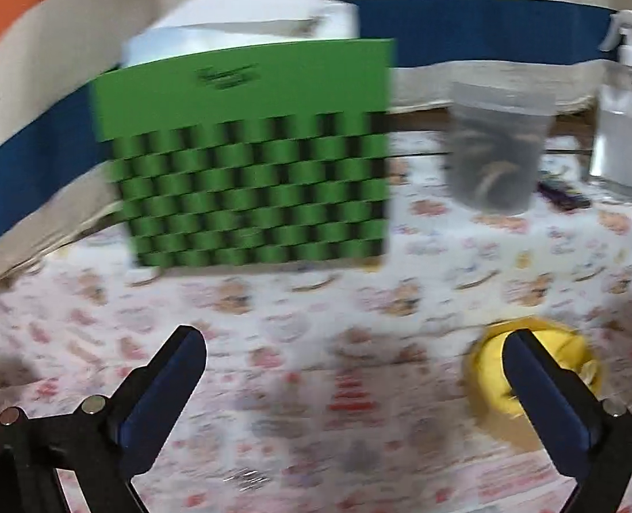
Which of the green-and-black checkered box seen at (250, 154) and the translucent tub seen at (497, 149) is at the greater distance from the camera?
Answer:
The translucent tub is further away.
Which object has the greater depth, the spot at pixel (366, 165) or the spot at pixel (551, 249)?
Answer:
I think the spot at pixel (551, 249).
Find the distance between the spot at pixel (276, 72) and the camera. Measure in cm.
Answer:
Approximately 16.2 centimeters.
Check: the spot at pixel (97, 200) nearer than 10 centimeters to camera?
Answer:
no
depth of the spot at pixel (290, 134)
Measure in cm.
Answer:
Somewhere near 18.0 centimeters.
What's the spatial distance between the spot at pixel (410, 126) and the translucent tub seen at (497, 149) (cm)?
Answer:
Looks like 11.1 centimeters.
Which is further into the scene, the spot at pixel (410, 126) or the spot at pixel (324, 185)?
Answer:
The spot at pixel (410, 126) is farther.
